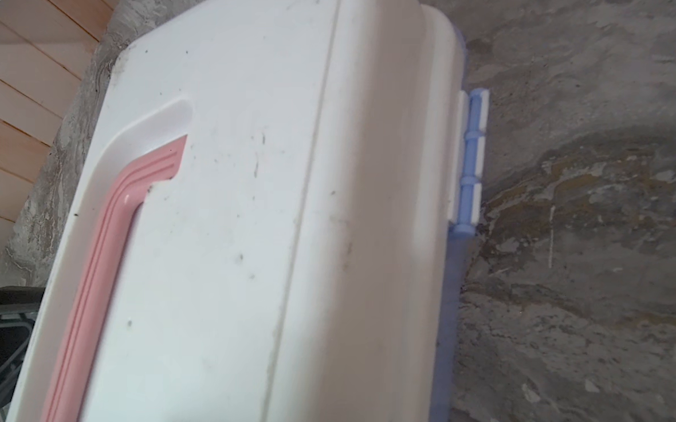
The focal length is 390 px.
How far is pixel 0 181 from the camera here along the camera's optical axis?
529mm

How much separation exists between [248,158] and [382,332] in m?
0.057

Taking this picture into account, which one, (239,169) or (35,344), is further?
(35,344)

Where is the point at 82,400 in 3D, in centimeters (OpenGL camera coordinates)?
(-9.6, -6.7, -12.2)

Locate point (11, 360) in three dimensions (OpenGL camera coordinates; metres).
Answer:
(-0.161, -0.069, -0.153)

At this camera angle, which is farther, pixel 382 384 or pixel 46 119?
pixel 46 119

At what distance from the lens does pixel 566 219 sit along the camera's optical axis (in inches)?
7.56

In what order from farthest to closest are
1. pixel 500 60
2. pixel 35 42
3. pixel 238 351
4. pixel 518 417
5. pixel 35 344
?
pixel 35 42
pixel 500 60
pixel 518 417
pixel 35 344
pixel 238 351

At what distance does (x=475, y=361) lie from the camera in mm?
183

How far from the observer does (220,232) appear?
10.1 centimetres

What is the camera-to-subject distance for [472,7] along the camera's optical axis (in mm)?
255

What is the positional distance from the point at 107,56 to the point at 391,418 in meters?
0.587

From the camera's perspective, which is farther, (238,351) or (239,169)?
(239,169)

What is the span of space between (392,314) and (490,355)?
3.77 inches

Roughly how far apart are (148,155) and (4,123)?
0.599 meters

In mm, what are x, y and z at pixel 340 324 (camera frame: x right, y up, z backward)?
(0, -24, -87)

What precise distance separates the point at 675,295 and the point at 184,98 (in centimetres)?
18.8

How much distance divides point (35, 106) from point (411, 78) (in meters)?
0.675

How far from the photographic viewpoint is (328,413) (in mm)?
81

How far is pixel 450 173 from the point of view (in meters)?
0.141

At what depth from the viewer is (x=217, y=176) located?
11.0 cm

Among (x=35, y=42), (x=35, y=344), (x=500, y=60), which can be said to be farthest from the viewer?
(x=35, y=42)

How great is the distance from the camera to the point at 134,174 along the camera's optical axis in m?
0.142
